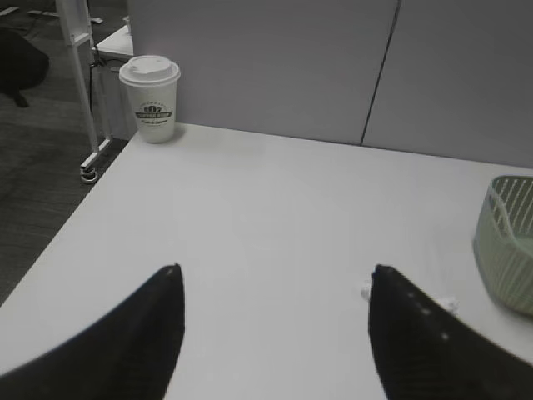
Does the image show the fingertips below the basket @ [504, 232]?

Yes

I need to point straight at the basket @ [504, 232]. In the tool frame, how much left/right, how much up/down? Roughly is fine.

Right by 26 cm and down by 14 cm

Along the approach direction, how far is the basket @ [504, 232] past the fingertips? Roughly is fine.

Roughly 32 cm

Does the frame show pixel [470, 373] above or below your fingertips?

Below

